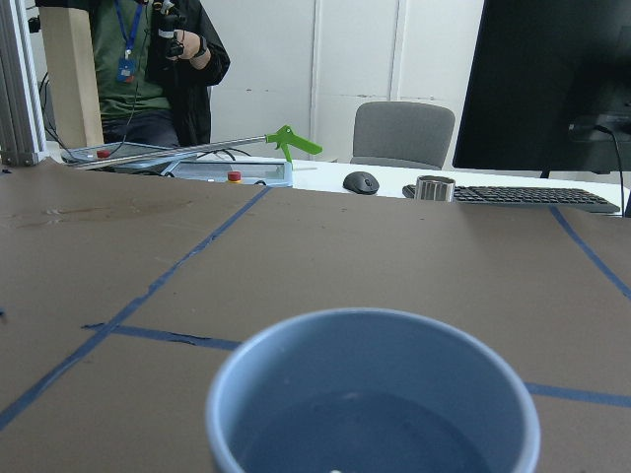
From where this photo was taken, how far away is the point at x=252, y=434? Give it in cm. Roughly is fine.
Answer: 15 cm.
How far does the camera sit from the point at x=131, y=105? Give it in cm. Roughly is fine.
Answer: 162 cm.
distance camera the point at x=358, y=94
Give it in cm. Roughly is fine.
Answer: 245 cm.
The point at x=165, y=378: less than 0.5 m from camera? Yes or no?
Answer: Yes.
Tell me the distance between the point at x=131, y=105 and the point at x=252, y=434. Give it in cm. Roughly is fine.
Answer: 168 cm.
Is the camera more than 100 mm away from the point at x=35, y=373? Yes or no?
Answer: Yes.
